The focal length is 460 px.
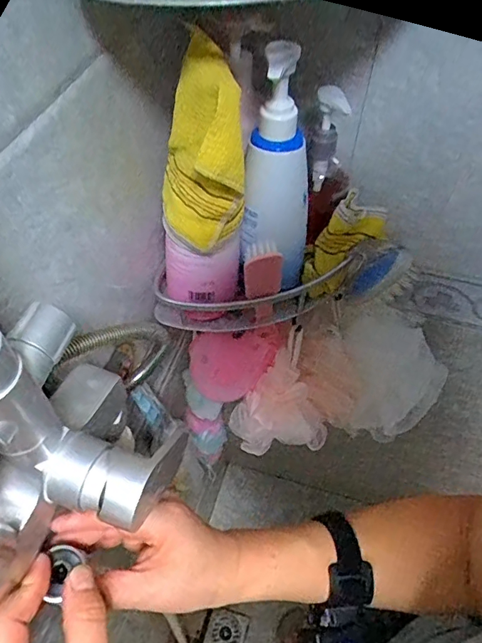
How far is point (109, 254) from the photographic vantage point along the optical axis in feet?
1.212

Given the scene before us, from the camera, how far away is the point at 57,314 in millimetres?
240

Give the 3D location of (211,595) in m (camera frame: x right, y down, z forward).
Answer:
(-0.021, 0.193, 0.320)

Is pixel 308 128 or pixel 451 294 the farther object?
pixel 451 294

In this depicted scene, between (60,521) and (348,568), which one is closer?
(60,521)

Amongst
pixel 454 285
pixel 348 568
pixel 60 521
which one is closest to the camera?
pixel 60 521

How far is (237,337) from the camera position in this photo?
0.496m

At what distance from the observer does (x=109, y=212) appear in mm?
352

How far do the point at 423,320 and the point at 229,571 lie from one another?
0.413 m

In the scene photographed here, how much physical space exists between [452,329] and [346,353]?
175mm

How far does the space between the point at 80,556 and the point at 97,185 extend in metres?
0.250

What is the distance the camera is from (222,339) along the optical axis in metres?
0.497

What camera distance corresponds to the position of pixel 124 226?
0.378 m

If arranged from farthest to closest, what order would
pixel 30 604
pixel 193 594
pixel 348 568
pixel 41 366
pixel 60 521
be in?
pixel 348 568 → pixel 193 594 → pixel 60 521 → pixel 30 604 → pixel 41 366

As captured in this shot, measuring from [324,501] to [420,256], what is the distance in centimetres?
89.3

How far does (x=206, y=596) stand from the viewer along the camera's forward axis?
1.044 ft

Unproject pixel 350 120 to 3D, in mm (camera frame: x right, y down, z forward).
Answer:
(102, -187, 425)

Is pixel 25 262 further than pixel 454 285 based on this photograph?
No

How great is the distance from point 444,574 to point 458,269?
0.318 m

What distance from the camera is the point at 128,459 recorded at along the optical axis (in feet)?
0.898

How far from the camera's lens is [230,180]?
0.322 metres

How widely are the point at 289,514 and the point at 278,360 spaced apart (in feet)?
2.909

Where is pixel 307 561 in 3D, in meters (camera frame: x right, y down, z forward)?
(0.051, 0.184, 0.349)
